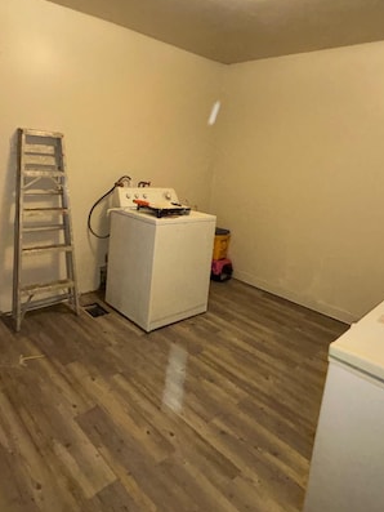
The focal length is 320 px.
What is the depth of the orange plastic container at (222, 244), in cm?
361.4
